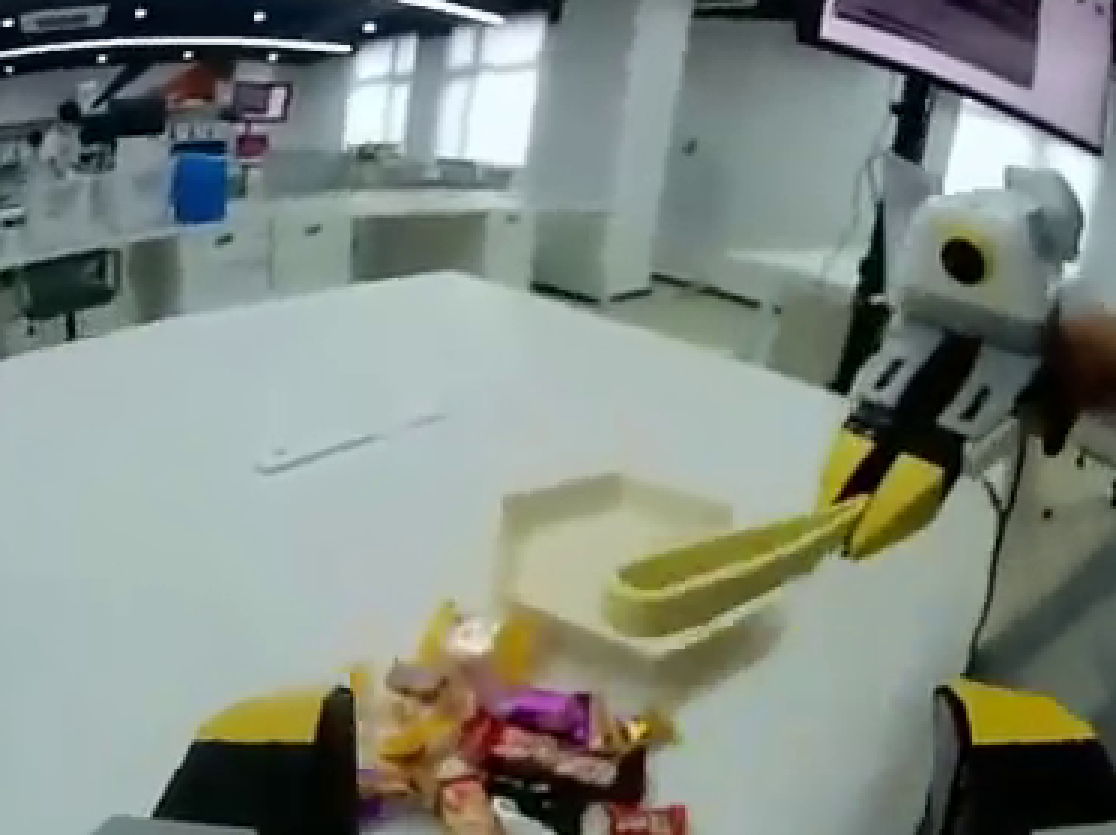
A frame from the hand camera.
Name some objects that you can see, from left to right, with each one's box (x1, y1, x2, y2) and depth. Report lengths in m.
blue box: [168, 153, 230, 224]; 1.865 m
white cabinet: [177, 221, 272, 314]; 1.938 m
computer monitor: [233, 81, 293, 123]; 3.878 m
white cabinet: [269, 212, 353, 296]; 2.249 m
wrapped candy bar: [359, 763, 422, 823]; 0.243 m
wrapped candy bar: [386, 661, 446, 700]; 0.326 m
wrapped candy bar: [416, 602, 536, 688]; 0.345 m
wrapped candy bar: [461, 715, 646, 805]; 0.288 m
white cabinet: [482, 209, 533, 287]; 3.183 m
purple wrapped candy: [494, 688, 595, 748]; 0.318 m
beige hexagonal tray: [497, 473, 772, 667]; 0.486 m
wrapped candy bar: [598, 709, 679, 754]; 0.325 m

